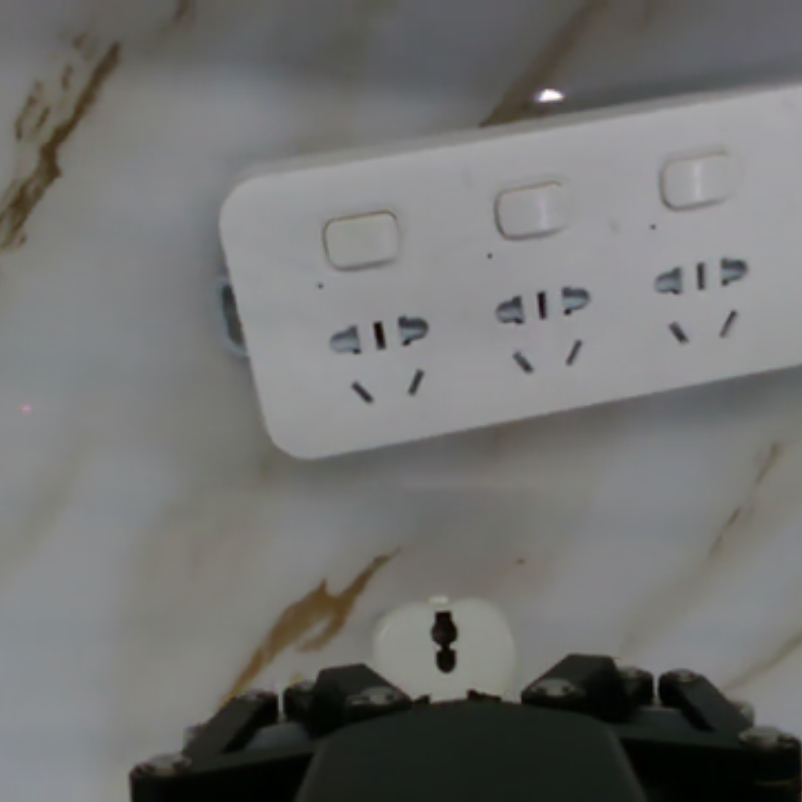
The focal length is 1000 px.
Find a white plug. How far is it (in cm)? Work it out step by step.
Location: (464, 638)
Opposite edges: (375, 649), (513, 649)
Size in pixels = 513 − 375 = 138 px
True size ≈ 4.0 cm
Distance = focal length × true size / size in pixels = 1000 × 4.0 / 138 = 29.0 cm
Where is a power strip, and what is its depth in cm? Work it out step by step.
Location: (573, 259)
Opposite edges: (618, 107), (670, 389)
Size in pixels = √((670 − 618)² + (389 − 107)²) = 287 px
True size ≈ 7.4 cm
Distance = focal length × true size / size in pixels = 1000 × 7.4 / 287 = 25.8 cm
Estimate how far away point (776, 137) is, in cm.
25.0
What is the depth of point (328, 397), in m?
0.26
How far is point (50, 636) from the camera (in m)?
0.30
